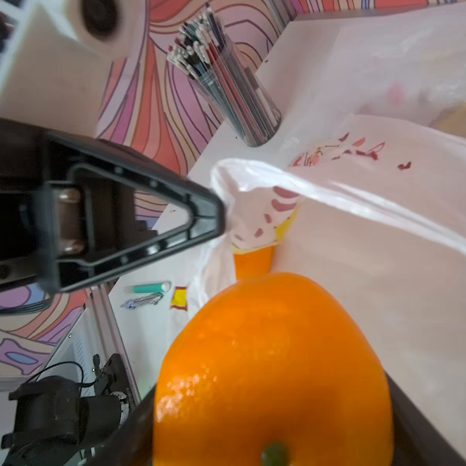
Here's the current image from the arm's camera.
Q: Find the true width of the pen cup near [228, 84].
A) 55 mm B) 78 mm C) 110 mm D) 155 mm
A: B
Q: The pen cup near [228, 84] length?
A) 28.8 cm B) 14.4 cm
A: B
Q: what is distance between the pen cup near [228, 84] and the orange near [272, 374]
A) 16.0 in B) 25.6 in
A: A
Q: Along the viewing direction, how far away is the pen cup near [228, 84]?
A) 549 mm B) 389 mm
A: B
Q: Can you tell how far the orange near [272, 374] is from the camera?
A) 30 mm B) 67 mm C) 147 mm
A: B
